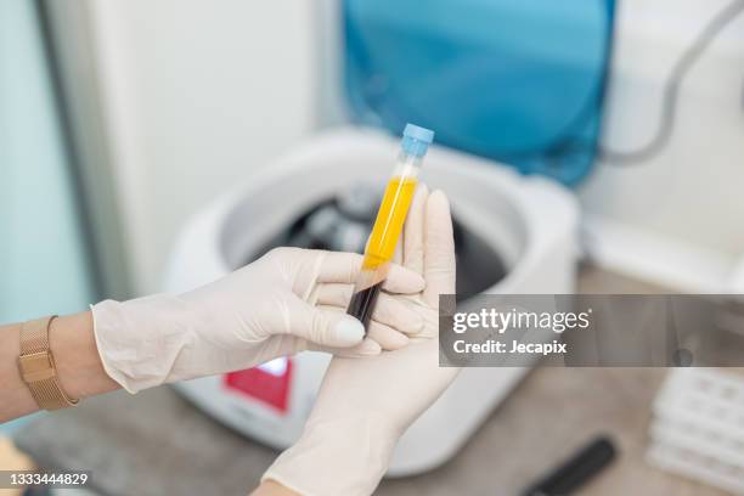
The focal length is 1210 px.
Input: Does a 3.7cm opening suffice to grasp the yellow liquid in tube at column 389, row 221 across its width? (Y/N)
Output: Y
